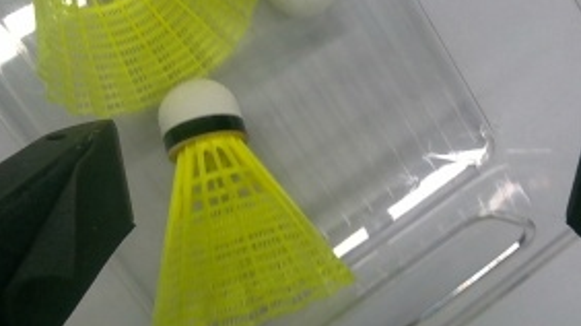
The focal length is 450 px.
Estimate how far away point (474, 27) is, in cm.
18.5
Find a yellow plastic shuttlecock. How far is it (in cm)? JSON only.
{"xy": [248, 265], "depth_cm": 14.2}
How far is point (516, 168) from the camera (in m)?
0.19
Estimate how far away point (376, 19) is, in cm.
17.6
